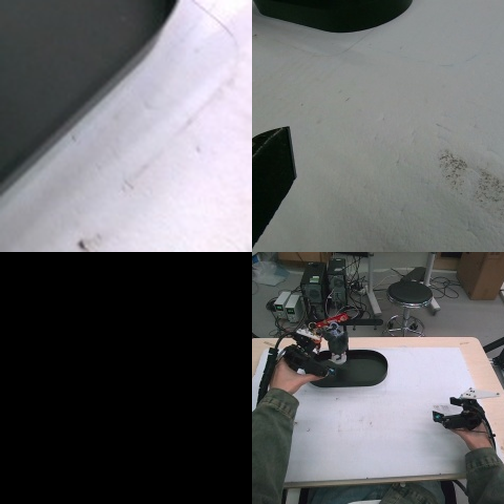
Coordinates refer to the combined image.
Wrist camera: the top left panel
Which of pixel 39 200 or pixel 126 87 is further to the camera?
pixel 126 87

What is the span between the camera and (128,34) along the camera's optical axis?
290 millimetres

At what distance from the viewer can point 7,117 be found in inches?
9.88

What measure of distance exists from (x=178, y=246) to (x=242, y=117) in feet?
0.29

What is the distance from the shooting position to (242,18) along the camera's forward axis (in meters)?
0.32

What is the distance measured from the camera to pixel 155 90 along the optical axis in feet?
0.93

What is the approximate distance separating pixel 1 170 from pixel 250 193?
13.7 centimetres

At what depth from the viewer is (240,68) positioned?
303 millimetres

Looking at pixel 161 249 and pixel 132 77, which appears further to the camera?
pixel 132 77

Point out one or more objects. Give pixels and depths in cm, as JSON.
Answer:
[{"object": "tray", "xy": [54, 32], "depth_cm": 27.8}]

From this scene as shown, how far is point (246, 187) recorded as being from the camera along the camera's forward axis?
27.4 centimetres

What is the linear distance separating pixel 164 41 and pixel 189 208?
10.4 centimetres

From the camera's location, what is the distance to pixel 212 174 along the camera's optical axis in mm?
272

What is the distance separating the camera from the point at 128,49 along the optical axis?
286mm

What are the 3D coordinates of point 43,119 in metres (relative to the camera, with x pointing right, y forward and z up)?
(-0.047, 0.256, 0.003)

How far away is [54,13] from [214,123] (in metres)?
0.12

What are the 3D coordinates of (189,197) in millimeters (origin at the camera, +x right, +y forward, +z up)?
(32, 263, -38)

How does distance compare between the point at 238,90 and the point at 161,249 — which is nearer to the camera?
the point at 161,249
